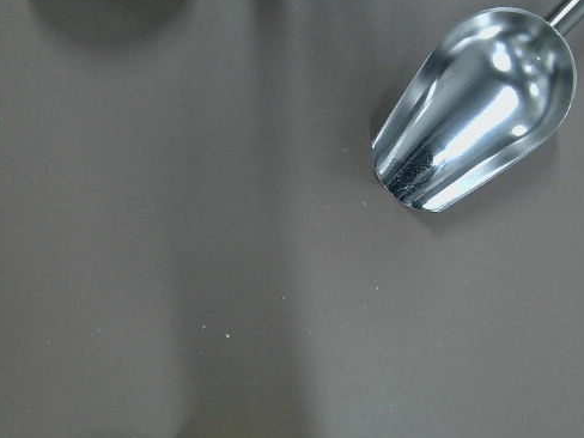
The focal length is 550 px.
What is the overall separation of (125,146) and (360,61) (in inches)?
7.48

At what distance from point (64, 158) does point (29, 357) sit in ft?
0.513

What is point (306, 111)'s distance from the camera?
417 mm

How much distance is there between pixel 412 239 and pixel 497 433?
0.154 metres

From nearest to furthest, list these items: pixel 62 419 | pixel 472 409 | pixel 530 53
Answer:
pixel 530 53 → pixel 472 409 → pixel 62 419

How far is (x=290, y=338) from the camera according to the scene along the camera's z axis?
412mm

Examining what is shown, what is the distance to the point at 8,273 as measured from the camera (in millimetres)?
441

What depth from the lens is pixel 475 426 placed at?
392 mm

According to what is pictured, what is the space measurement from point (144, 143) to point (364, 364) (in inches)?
9.30

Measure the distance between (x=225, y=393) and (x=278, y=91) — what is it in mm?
231

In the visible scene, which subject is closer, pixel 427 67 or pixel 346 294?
pixel 427 67

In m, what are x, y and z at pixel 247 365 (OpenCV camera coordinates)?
(-0.034, 0.110, 0.415)

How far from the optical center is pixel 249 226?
16.50 inches

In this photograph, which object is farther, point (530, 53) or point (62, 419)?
point (62, 419)

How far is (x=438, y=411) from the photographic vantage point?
0.396 meters

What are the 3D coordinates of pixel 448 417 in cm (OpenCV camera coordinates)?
(11.4, 14.5, 39.5)

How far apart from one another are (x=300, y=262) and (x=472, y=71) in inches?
7.13

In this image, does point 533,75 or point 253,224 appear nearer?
point 533,75

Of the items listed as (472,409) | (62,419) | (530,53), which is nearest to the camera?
(530,53)

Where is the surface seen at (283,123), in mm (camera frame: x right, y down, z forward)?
(-7, -71, 419)

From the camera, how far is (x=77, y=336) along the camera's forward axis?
432 millimetres

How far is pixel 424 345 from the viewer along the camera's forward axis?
1.310 ft

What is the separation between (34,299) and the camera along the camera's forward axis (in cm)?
43.8
